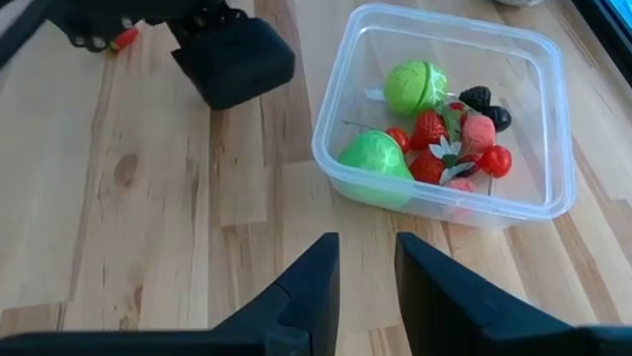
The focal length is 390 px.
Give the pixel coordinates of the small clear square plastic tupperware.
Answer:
[443,115]

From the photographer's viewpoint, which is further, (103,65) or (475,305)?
(103,65)

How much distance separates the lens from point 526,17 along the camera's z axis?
0.42 meters

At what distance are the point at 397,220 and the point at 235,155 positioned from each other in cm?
13.8

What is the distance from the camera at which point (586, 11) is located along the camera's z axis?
0.45 m

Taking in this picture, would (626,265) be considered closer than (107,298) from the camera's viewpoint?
No

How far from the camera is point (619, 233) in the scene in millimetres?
297

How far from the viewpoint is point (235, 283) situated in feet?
0.88

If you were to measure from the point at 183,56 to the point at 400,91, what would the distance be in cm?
16.6

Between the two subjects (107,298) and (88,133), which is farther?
(88,133)

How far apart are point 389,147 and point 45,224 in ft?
0.82

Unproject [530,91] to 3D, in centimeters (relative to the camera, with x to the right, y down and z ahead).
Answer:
(20.4, -8.2, 36.5)

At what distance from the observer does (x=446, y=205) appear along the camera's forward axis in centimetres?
27.6

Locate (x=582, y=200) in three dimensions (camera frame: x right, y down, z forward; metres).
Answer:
(0.218, 0.018, 0.310)

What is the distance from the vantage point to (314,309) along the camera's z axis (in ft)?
0.21

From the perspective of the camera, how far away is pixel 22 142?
12.56 inches

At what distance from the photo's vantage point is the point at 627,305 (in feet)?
0.88

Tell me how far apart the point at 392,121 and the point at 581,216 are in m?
0.17
